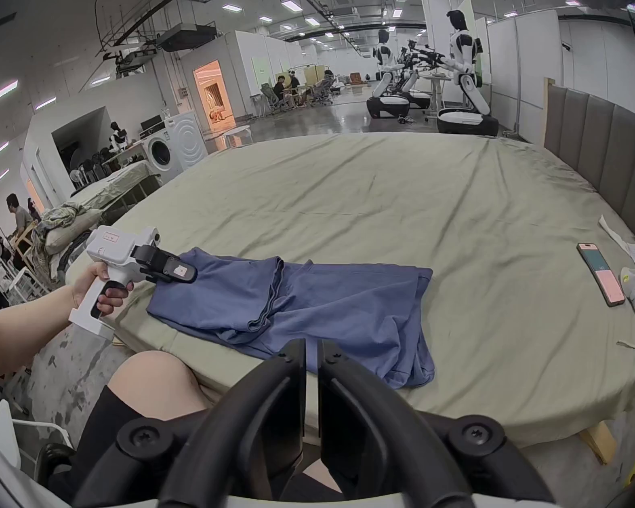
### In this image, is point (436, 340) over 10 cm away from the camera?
yes

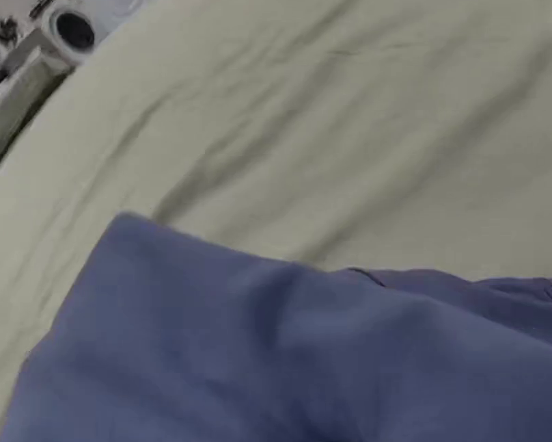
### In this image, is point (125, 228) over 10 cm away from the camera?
yes

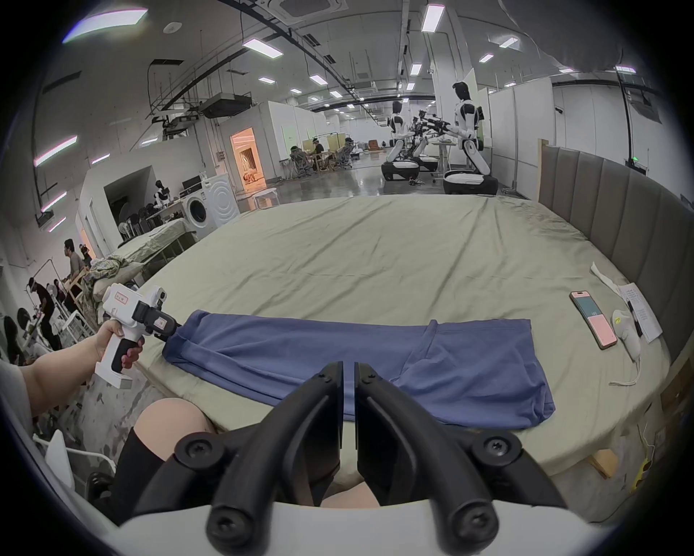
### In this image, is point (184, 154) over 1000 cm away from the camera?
no

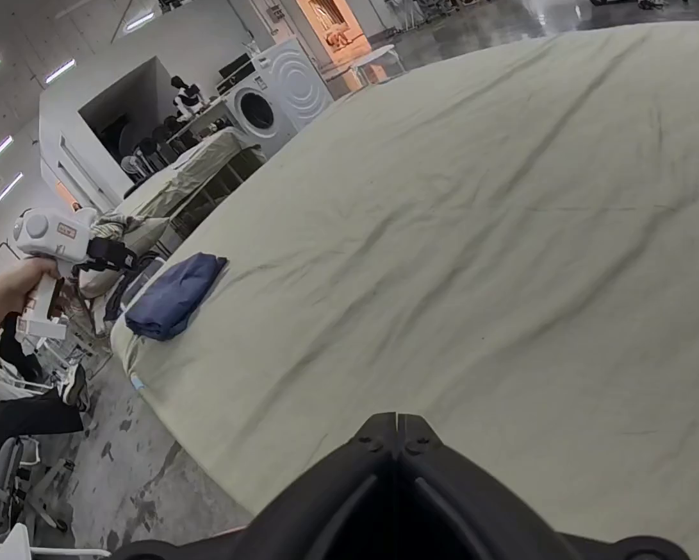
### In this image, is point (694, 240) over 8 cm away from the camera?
yes

